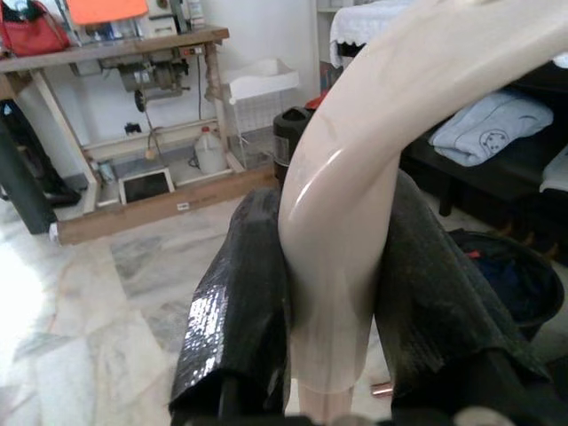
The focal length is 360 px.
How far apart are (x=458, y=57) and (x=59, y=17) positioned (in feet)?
5.79

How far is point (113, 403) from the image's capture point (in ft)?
2.96

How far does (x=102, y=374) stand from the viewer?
0.97 metres

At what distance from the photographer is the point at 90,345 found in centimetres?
106.1

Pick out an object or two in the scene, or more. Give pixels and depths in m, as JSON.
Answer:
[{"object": "dustpan handle", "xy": [350, 222], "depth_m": 0.061}]

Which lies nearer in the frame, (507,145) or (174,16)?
(507,145)

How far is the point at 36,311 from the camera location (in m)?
1.21

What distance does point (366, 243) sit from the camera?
63 millimetres

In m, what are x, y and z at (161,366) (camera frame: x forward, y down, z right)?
(0.977, 0.433, -0.338)

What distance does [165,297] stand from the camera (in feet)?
3.93

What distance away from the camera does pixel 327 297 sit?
0.232ft

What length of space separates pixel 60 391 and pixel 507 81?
1.20 meters

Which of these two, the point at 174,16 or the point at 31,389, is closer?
the point at 31,389

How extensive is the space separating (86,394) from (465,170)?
45.20 inches

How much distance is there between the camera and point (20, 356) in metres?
1.06

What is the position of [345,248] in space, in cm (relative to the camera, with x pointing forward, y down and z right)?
(6.3, 0.7, 1.1)

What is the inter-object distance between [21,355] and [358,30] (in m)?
1.48

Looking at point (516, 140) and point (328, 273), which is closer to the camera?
point (328, 273)
